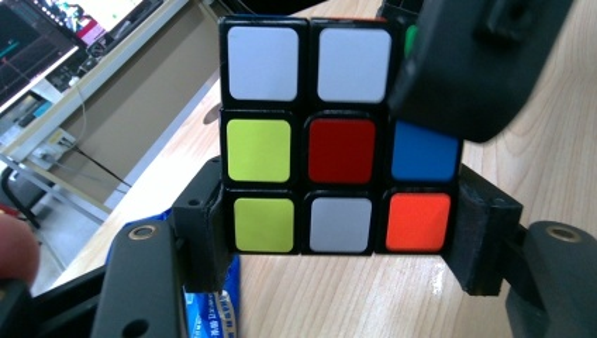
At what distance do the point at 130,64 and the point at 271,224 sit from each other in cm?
164.3

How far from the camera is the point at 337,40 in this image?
69 millimetres

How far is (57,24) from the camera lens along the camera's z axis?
60.27 inches

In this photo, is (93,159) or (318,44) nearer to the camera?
(318,44)

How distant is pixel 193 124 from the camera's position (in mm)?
484

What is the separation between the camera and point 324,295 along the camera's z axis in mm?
185

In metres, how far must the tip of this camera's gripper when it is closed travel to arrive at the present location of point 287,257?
0.120

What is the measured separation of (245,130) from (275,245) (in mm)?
33

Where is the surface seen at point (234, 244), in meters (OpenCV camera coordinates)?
(-0.018, 0.021, 0.085)

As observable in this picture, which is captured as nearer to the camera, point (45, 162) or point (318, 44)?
point (318, 44)

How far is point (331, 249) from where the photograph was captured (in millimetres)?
85

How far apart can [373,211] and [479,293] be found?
33mm

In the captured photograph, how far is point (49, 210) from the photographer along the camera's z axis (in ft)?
9.386

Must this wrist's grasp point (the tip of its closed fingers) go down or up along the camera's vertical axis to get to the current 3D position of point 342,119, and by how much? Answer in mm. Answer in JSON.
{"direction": "up", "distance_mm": 20}

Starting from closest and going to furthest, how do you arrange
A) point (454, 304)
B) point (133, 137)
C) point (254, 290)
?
point (454, 304), point (254, 290), point (133, 137)

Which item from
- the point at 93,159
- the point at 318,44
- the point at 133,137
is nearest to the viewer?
the point at 318,44

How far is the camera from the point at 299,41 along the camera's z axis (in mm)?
70

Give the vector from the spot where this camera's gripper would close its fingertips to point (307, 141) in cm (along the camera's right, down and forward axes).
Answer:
(-0.7, -1.4, -3.7)

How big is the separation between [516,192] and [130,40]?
1.664 metres

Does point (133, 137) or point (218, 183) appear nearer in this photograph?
point (218, 183)

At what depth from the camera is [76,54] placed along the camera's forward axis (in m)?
1.583

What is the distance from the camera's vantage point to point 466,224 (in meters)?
0.076

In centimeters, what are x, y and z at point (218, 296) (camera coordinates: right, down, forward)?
(-5.4, 8.7, 20.8)

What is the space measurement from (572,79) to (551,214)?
3.81 inches

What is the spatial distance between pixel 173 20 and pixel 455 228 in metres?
1.821

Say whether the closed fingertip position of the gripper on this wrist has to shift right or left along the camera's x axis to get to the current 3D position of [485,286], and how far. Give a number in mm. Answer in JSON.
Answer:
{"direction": "right", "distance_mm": 37}

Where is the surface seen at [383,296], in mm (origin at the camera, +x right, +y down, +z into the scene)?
(47, 69, 166)
